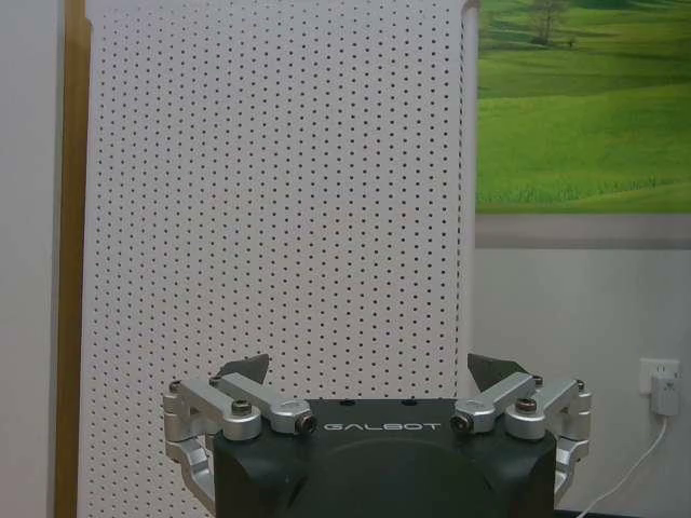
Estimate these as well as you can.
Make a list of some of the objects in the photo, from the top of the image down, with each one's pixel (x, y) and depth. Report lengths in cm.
- green landscape picture: [585, 105], 101.2 cm
- white perforated pegboard: [292, 181], 56.1 cm
- white wall outlet: [669, 368], 97.5 cm
- white power adapter: [664, 387], 95.3 cm

